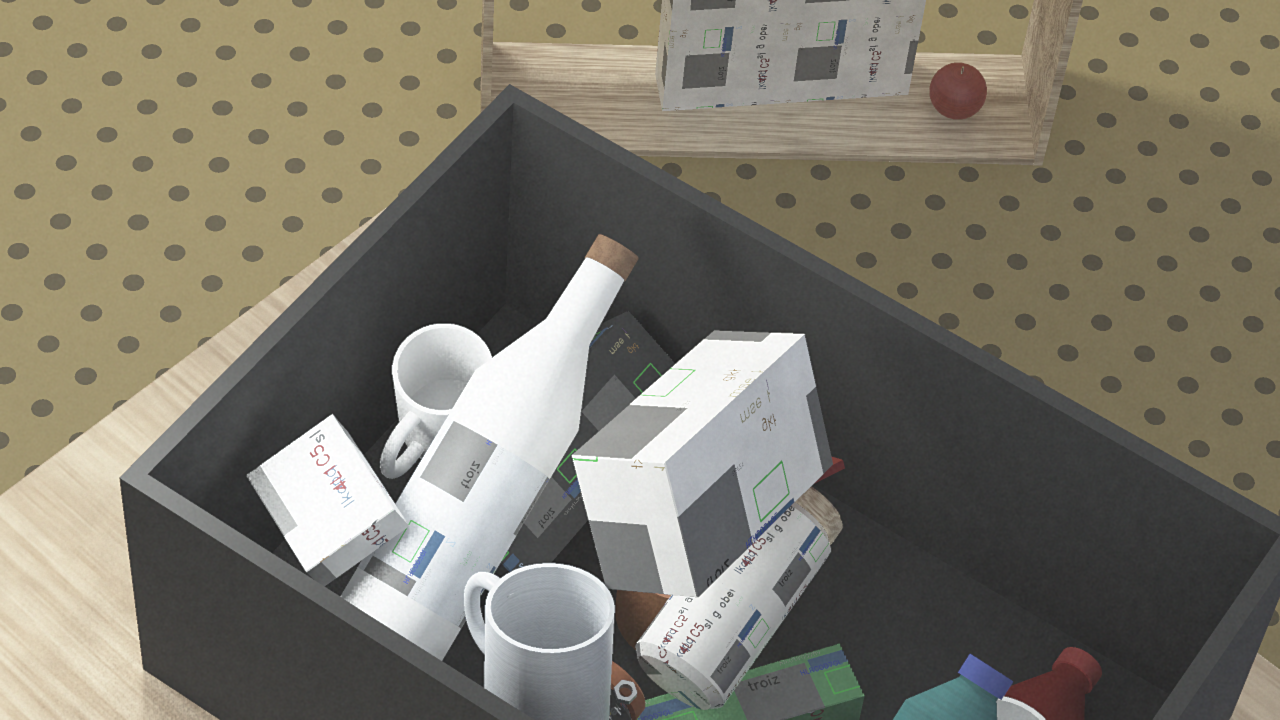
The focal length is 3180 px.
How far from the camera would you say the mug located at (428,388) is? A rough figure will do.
2.1 meters.
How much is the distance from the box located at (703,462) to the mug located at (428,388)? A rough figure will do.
0.3 meters.
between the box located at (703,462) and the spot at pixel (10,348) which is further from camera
The spot at pixel (10,348).
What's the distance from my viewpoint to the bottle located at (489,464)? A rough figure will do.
2.0 meters.
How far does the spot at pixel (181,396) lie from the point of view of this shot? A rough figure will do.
2.2 meters.
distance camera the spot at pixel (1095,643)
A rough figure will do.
2.1 meters.
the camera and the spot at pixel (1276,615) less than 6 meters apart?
Yes.
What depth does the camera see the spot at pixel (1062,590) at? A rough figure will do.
2.1 meters.
